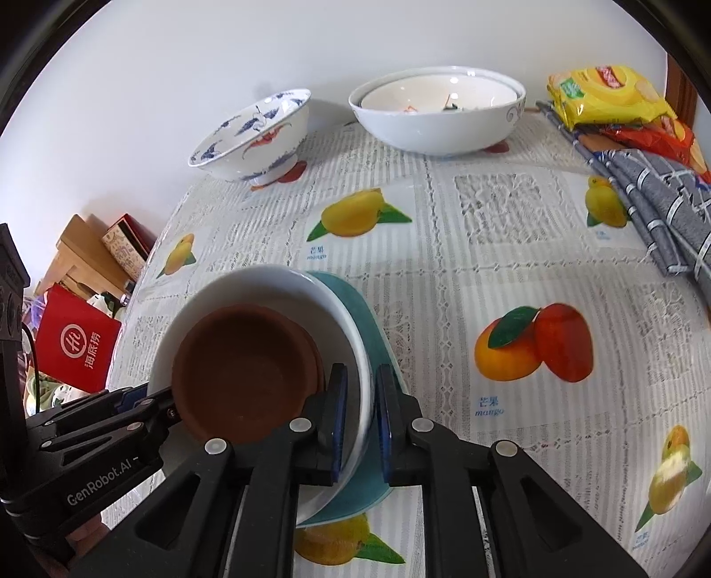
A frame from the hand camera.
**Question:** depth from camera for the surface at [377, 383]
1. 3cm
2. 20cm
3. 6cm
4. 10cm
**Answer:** 4

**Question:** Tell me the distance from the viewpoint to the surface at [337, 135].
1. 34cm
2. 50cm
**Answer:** 1

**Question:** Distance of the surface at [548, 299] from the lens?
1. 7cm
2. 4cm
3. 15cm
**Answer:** 3

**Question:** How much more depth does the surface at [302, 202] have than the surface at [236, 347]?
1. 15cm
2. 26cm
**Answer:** 1

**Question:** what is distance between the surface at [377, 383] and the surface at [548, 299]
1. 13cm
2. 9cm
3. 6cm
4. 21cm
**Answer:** 1

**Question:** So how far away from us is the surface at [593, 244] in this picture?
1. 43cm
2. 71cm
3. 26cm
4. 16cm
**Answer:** 4

